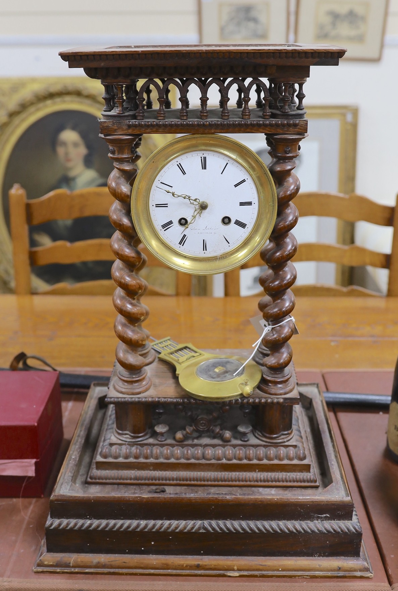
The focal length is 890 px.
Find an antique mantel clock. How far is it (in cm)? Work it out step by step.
Location: (184, 400)
Edge pixels: (201, 49), (205, 570)
Size in pixels = sqrt((205 - 201)^2 + (570 - 49)^2) = 521 px
Actual size: about 47.2 cm
Distance from the camera = focal length * actual size / size in pixels = 890 * 47.2 / 521 = 80.6 cm
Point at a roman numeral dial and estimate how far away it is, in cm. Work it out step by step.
Location: (203, 203)
Edge pixels: (150, 216), (257, 191)
Size in pixels = sqrt((257 - 150)^2 + (216 - 191)^2) = 110 px
Actual size: about 9.8 cm
Distance from the camera = focal length * actual size / size in pixels = 890 * 9.8 / 110 = 79.3 cm
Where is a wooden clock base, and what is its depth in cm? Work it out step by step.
Location: (204, 501)
Edge pixels: (51, 501), (353, 506)
Size in pixels = sqrt((353 - 51)^2 + (506 - 501)^2) = 302 px
Actual size: about 27.4 cm
Distance from the camera = focal length * actual size / size in pixels = 890 * 27.4 / 302 = 80.7 cm
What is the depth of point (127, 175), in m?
0.800
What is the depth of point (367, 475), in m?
0.869
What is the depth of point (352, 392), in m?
0.990
